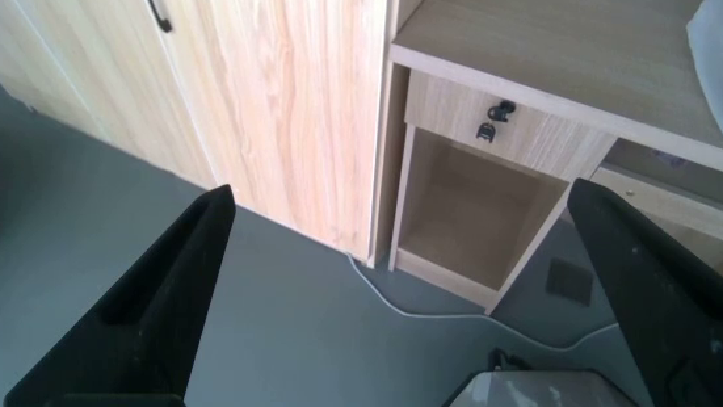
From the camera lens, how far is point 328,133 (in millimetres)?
745

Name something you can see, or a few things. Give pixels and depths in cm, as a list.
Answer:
- small lock (500, 113): 56.5 cm
- open cubby (465, 221): 106.4 cm

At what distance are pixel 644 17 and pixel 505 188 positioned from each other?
0.55 meters

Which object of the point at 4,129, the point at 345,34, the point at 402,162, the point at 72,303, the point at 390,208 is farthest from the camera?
the point at 4,129

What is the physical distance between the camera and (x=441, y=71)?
0.56 metres

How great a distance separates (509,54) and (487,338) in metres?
0.69

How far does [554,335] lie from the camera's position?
1016 millimetres

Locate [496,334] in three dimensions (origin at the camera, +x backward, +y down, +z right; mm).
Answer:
(-1019, 311, 321)

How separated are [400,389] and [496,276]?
331 mm

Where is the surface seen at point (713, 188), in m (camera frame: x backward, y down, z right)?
(-0.563, -0.020, 0.457)

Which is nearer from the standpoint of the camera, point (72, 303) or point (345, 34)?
point (345, 34)

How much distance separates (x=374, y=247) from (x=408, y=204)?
0.14 metres

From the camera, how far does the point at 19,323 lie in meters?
1.03

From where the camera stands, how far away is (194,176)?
43.18 inches

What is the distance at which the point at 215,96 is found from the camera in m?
0.81

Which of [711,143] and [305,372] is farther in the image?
[305,372]

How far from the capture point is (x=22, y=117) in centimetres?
145.0

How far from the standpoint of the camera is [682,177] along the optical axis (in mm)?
569
